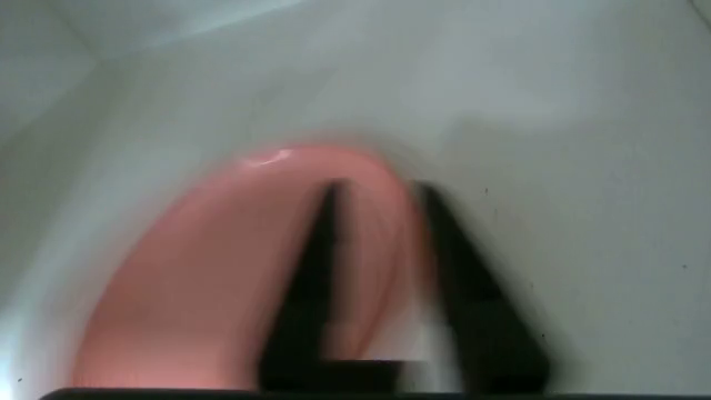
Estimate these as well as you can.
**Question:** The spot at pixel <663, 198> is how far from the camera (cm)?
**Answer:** Approximately 15.1 cm.

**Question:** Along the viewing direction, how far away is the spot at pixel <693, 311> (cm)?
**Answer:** The camera is 12.1 cm from the spot at pixel <693, 311>.

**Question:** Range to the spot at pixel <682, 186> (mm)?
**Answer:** 152 mm or so.

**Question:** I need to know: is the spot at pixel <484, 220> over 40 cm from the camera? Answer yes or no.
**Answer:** no

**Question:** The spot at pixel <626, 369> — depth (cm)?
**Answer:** Roughly 11.6 cm from the viewpoint.

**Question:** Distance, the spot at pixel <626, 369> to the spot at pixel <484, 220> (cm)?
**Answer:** Around 7.6 cm, point to point.

